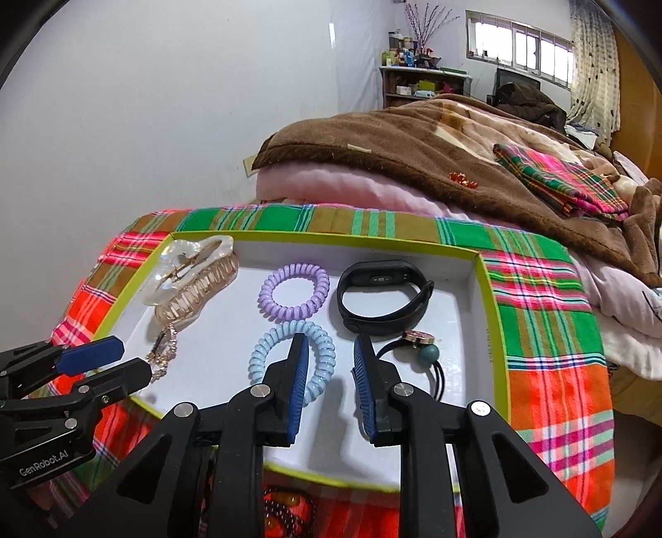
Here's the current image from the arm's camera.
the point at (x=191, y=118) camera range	723 millimeters
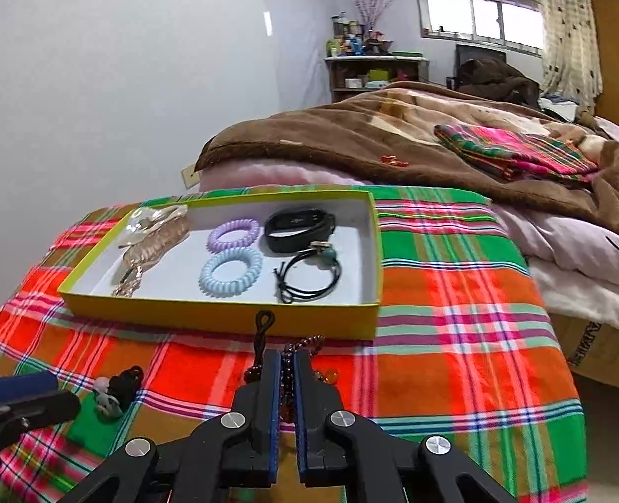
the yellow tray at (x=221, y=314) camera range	187 millimeters
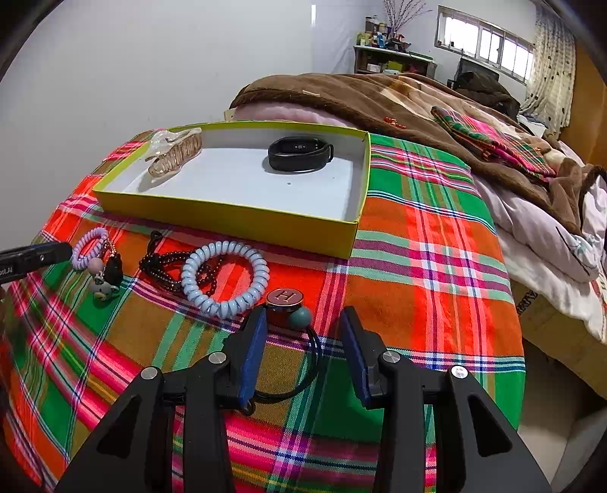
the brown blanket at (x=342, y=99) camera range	413 millimeters
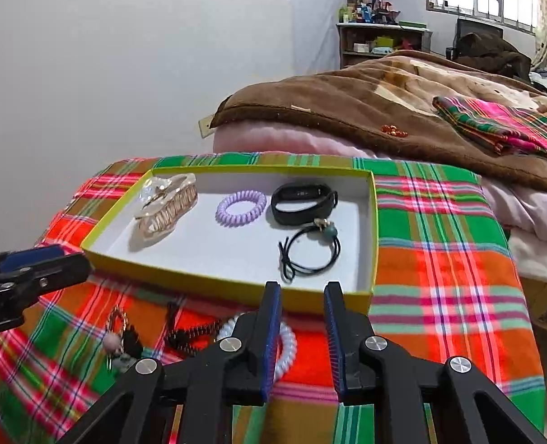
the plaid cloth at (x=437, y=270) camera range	199 millimeters
